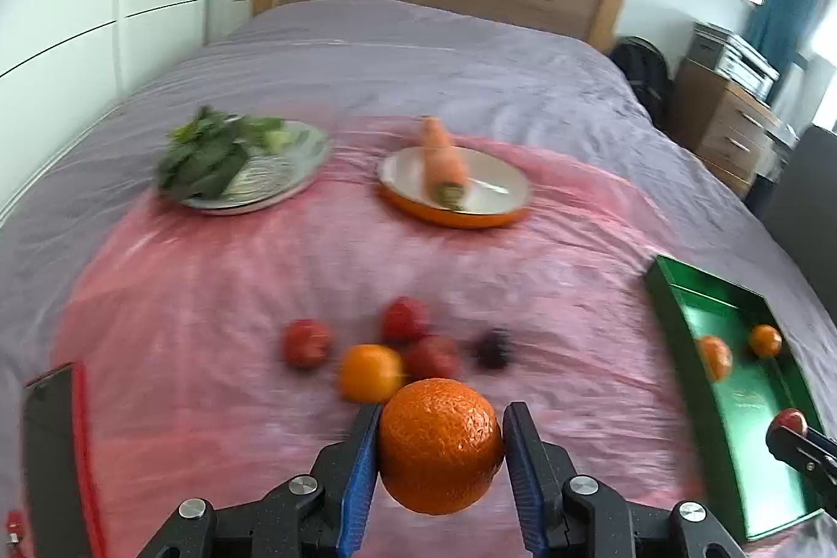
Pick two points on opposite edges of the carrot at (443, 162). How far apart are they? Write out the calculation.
Real size ≈ 4.1 cm
Edge pixels: (423, 164), (464, 162)
Size in the image = √((464 − 423)² + (164 − 162)²) = 41 px
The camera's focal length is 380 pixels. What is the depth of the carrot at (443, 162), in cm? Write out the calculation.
Depth = focal length × real size ÷ size in the image = 380 × 4.1 ÷ 41 = 38.0 cm
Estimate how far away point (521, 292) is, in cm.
29.8
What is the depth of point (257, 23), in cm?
85.9
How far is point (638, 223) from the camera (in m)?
0.433
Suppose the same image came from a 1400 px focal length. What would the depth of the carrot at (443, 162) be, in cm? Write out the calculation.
Depth = focal length × real size ÷ size in the image = 1400 × 4.1 ÷ 41 = 140.0 cm
